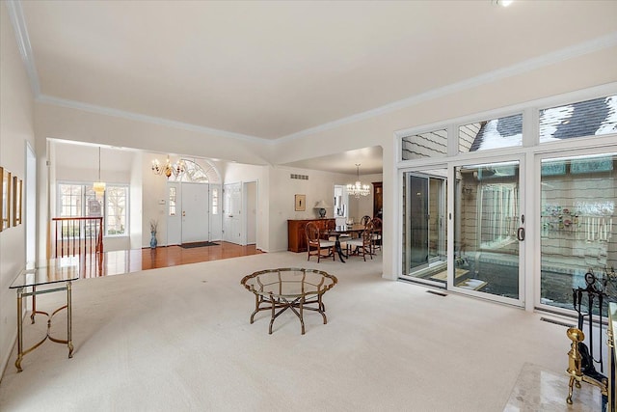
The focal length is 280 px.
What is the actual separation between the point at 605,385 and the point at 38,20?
16.9 feet

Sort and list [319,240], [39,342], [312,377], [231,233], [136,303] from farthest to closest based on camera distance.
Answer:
1. [231,233]
2. [319,240]
3. [136,303]
4. [39,342]
5. [312,377]

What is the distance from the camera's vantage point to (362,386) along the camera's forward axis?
2.00 m

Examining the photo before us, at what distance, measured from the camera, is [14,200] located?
2.52 m

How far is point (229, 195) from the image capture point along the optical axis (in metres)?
9.67

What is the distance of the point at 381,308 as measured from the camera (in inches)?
137

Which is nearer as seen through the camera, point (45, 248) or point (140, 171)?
point (45, 248)

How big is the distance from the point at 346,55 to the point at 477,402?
334cm

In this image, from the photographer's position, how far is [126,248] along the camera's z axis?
9273 millimetres

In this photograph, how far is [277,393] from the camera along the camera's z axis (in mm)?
1929

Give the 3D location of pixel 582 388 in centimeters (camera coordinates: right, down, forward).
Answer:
(191, 127, 193)

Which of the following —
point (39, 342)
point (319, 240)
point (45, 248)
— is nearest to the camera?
point (39, 342)

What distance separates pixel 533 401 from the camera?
5.98 feet

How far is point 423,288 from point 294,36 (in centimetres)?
383

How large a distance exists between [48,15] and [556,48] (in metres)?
5.08

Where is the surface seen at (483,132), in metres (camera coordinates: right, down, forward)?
(2.40, -1.01, 3.82)

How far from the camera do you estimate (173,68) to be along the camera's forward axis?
3.44m

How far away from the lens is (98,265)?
5.84 meters

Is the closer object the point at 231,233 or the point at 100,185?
the point at 100,185

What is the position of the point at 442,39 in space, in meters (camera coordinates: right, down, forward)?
(1.36, -1.70, 2.83)

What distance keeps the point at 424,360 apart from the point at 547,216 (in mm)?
2465

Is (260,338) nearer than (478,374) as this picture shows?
No

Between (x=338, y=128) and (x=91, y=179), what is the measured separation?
835cm
